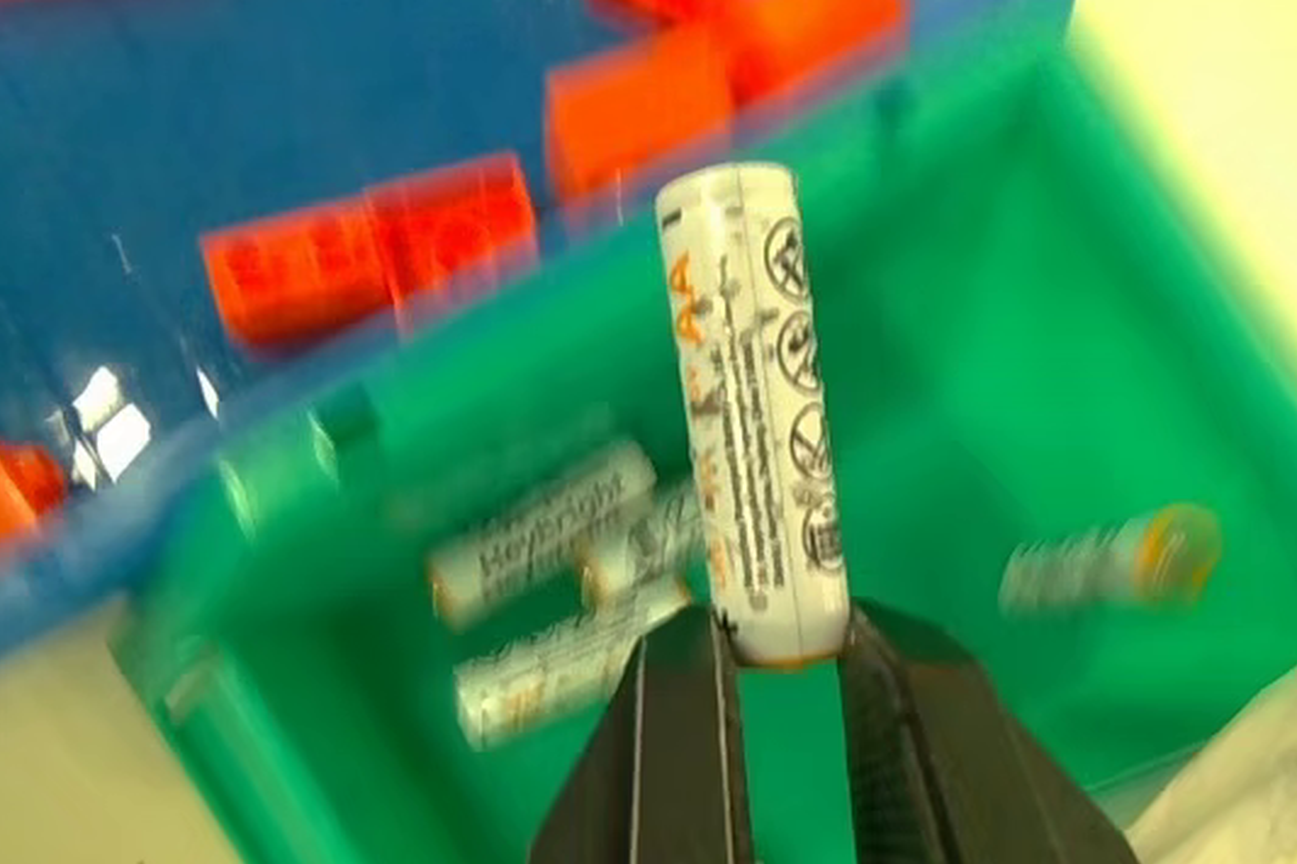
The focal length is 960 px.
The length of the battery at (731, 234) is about 5 cm.
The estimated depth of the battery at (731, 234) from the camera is 9 cm.
